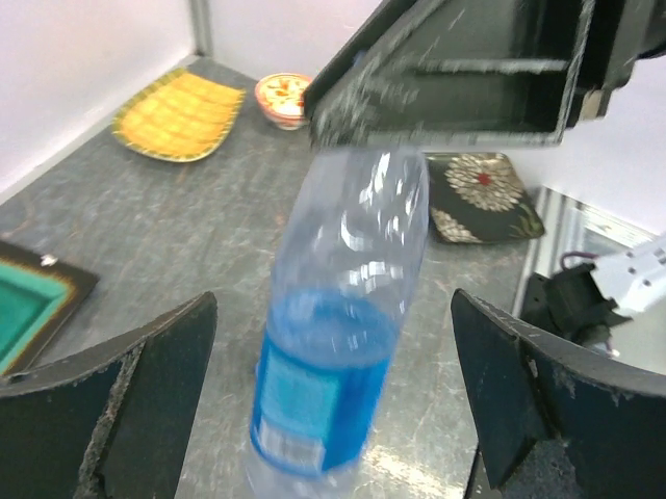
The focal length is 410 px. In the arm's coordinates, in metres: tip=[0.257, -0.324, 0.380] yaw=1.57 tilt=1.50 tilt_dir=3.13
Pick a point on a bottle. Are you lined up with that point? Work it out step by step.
Bottle: at (350, 255)
Going straight down, the gripper lands at: (334, 301)
Error right in the image ≈ 0.004 m
Error up in the image ≈ 0.013 m
Image right, in the arm's axes = (cos(yaw), sin(yaw)) = (cos(1.57), sin(1.57)) = (0.001, 1.000)
Image up, in the arm's axes = (-sin(yaw), cos(yaw)) = (-1.000, 0.001)
Move = error right · image right + error up · image up = 0.004 · (0.001, 1.000) + 0.013 · (-1.000, 0.001) = (-0.013, 0.004) m
New position = tip + move = (0.257, -0.324) + (-0.013, 0.004) = (0.244, -0.320) m
Distance to move = √((-0.013)² + 0.004²) = 0.014 m
Lined up (within 0.02 m)? 0.014 < 0.02, so yes
